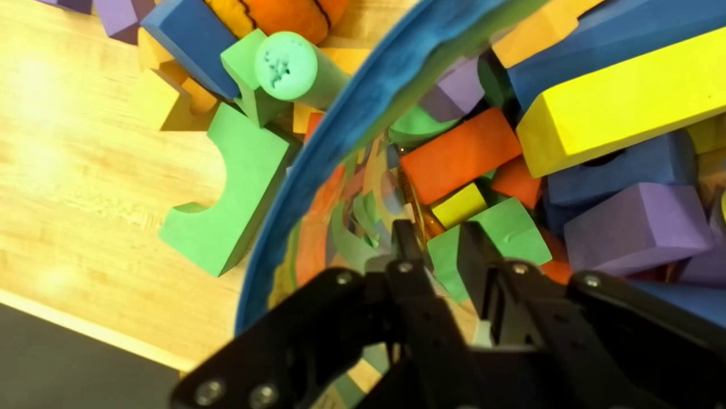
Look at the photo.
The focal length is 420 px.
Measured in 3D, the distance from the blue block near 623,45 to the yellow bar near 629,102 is 1.9 inches.
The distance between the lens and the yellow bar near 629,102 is 8.0 inches.
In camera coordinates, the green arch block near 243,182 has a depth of 14.9 inches.
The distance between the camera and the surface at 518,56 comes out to 9.2 inches.
